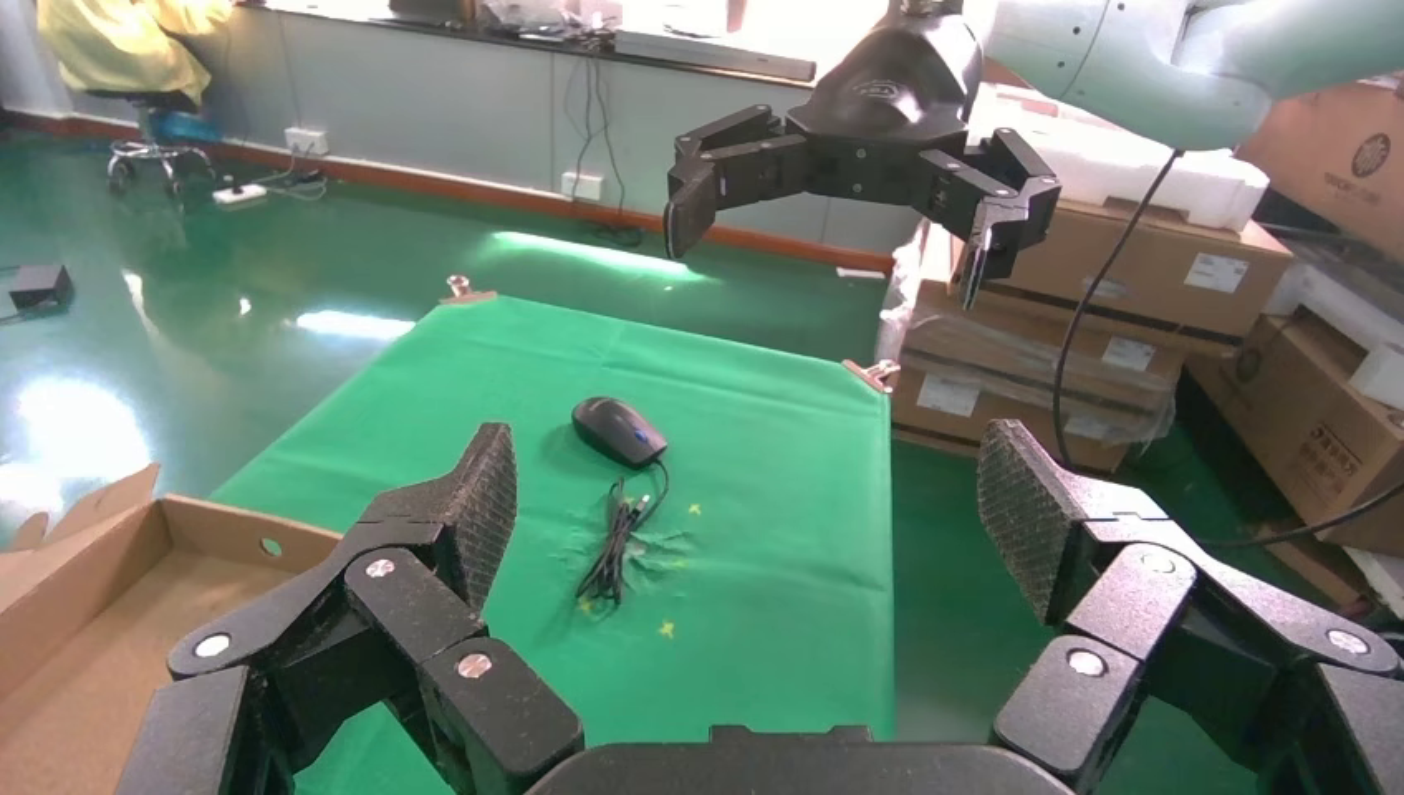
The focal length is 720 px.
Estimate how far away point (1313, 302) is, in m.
1.843
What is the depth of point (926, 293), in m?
1.775
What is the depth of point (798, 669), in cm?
52.8
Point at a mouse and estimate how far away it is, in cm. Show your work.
Position in the image: (620, 431)
Opposite edges: (603, 453), (634, 410)
Apparent size = √((634 − 603)² + (453 − 410)²) = 53 px
Real size ≈ 5.5 cm
Depth = focal length × real size / apparent size = 720 × 5.5 / 53 = 74.7 cm
